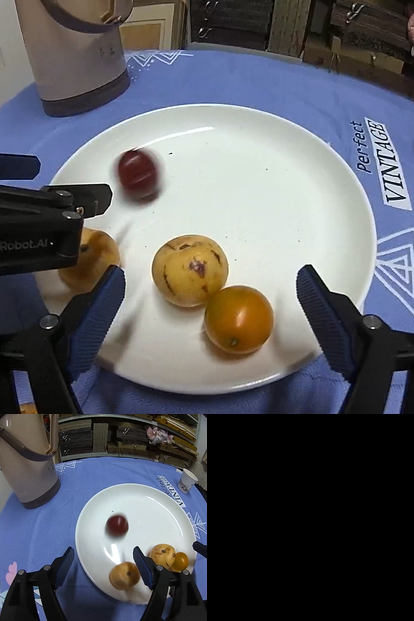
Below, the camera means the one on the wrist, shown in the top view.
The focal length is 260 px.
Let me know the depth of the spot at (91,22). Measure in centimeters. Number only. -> 24.4
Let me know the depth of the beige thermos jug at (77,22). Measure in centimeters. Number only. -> 23.0
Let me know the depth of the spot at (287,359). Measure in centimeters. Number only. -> 11.5
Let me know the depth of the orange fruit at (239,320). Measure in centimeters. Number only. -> 11.6
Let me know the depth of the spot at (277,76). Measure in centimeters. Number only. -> 38.6
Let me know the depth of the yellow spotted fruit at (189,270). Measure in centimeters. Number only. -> 13.7
